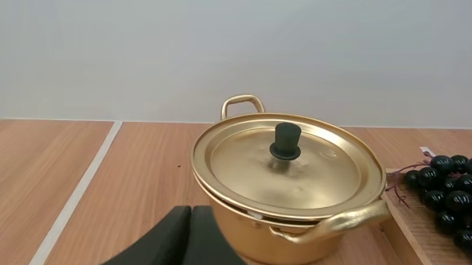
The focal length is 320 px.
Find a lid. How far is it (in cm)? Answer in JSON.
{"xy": [283, 166], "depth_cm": 27.3}
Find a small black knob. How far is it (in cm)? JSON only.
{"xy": [283, 149], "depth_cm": 27.9}
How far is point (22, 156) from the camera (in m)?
0.404
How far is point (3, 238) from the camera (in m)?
0.290
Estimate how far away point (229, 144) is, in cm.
31.4
